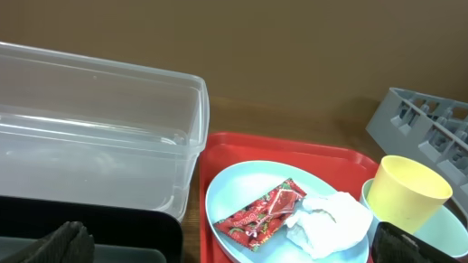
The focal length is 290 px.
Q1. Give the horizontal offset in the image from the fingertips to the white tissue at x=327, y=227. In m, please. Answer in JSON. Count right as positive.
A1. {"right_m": 0.099}

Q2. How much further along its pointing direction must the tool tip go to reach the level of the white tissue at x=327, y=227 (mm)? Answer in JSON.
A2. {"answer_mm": 161}

